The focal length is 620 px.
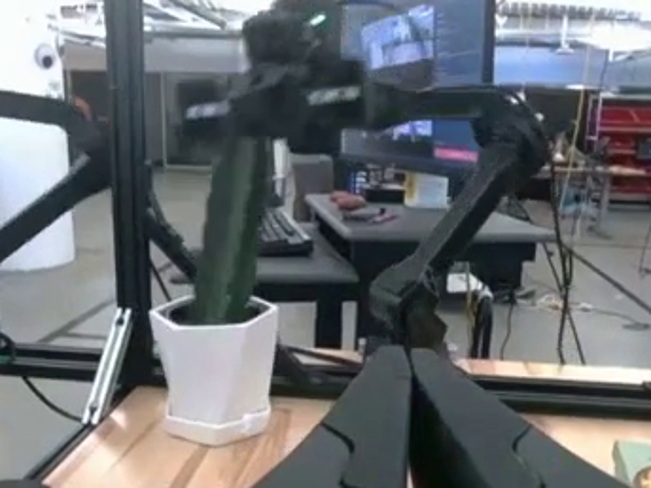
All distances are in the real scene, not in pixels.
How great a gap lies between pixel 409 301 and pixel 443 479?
685 mm

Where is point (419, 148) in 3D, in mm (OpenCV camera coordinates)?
(192, -194, 1261)

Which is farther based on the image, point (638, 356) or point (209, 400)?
point (638, 356)

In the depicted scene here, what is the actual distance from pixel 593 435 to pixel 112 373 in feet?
1.944

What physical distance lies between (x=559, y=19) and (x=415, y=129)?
4.322 metres

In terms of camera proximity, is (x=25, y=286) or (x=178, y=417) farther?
(x=25, y=286)

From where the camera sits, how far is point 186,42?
4920 mm

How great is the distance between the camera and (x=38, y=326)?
3.330 metres

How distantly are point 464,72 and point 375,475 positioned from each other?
43.16 inches

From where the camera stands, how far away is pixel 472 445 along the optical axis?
68mm

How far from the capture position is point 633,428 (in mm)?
744

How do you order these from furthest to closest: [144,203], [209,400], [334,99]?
[144,203] > [209,400] > [334,99]

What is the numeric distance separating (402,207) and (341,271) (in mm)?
390

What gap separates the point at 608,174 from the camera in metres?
5.096

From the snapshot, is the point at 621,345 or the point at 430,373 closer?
the point at 430,373

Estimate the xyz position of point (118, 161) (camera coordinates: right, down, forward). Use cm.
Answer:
(-25.8, -10.2, 78.8)

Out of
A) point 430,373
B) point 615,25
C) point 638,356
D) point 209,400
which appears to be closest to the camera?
point 430,373

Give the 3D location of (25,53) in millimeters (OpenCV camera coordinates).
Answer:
(-1929, -1225, 4104)

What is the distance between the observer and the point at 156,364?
0.845m

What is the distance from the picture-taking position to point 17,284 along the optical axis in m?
4.063

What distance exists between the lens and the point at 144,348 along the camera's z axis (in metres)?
0.830

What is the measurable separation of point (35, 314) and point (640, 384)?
3375 millimetres

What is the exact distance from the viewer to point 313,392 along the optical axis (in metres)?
0.809
